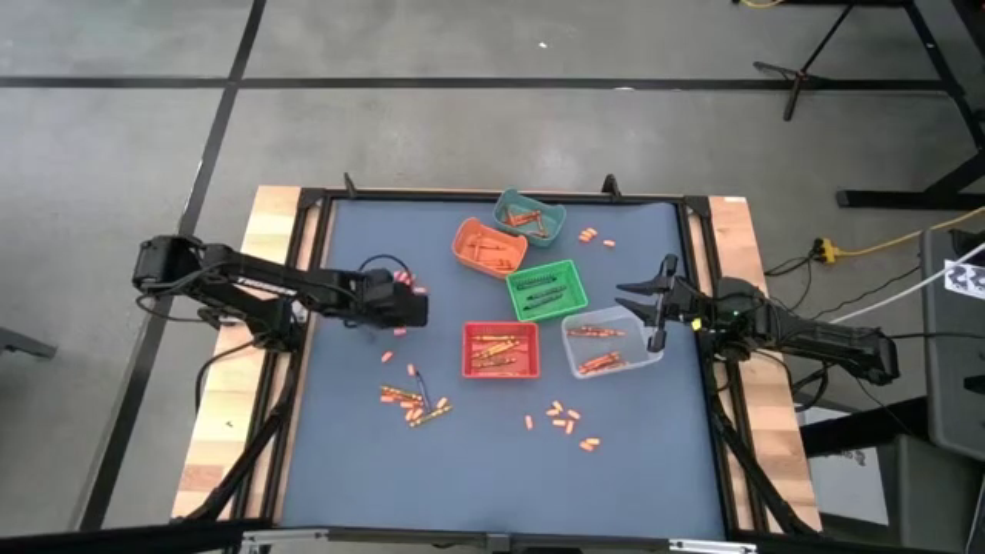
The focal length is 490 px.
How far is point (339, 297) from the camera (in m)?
0.812
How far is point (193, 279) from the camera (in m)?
0.694
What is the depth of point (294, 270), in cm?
78.1
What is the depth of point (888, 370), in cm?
87.0
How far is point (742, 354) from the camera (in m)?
0.927
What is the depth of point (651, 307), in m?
0.885
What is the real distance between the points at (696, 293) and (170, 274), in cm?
84.7
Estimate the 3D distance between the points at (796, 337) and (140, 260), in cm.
105.4
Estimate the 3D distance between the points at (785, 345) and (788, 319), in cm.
7.5
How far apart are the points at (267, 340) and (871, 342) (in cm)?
108.1
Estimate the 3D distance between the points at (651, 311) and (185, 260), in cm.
76.4
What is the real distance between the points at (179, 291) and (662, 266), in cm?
82.5
